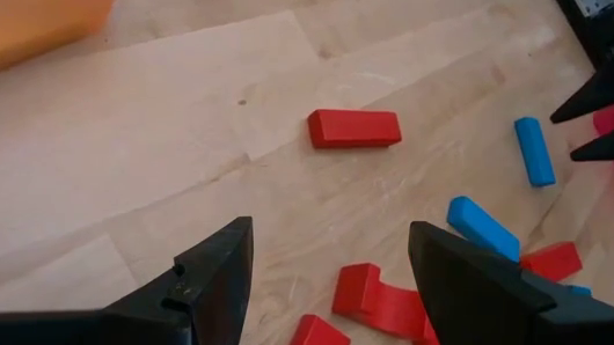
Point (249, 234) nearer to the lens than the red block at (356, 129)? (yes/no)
yes

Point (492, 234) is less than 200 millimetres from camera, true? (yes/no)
no

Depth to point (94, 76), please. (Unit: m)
0.207 metres

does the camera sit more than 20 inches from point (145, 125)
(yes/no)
no

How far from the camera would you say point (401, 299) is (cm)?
24.6 centimetres

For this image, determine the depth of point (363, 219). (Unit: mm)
275 millimetres

